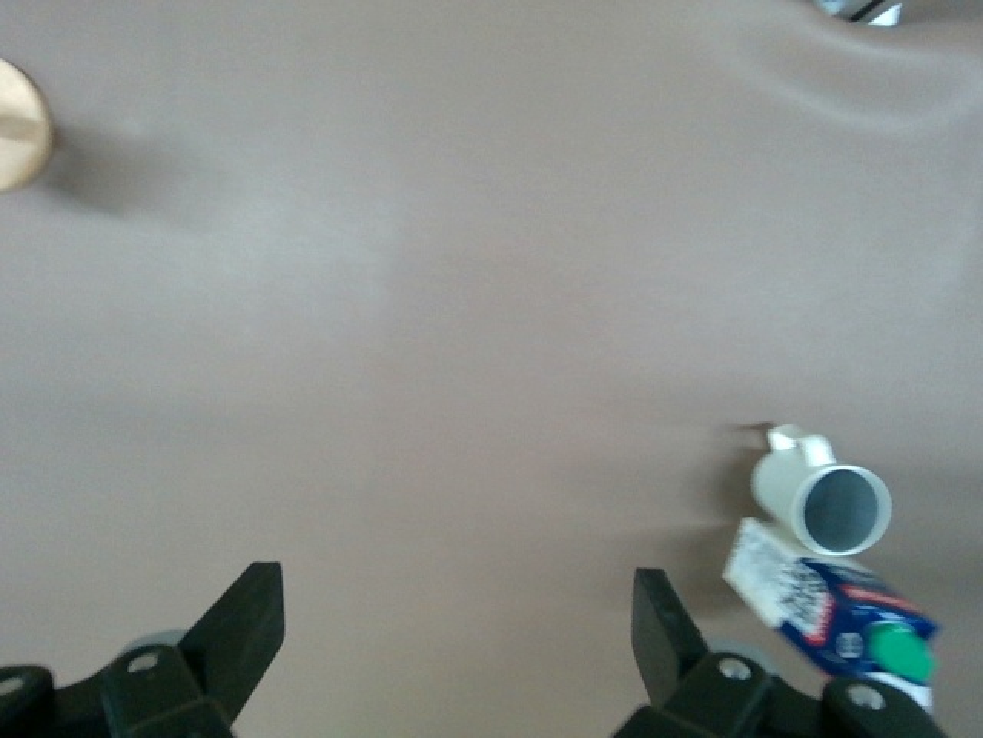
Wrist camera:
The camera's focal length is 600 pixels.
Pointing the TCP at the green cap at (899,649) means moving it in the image down.
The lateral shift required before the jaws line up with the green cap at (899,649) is 0.299 m right.
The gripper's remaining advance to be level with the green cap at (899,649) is 0.247 m.
